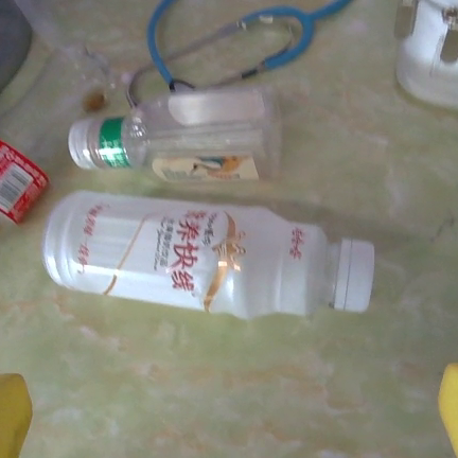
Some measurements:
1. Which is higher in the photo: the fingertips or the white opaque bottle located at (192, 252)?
the white opaque bottle located at (192, 252)
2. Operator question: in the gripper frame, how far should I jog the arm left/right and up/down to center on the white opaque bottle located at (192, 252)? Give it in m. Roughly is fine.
0.02 m left, 0.04 m down
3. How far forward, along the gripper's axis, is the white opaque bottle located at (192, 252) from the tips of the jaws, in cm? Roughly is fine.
approximately 13 cm
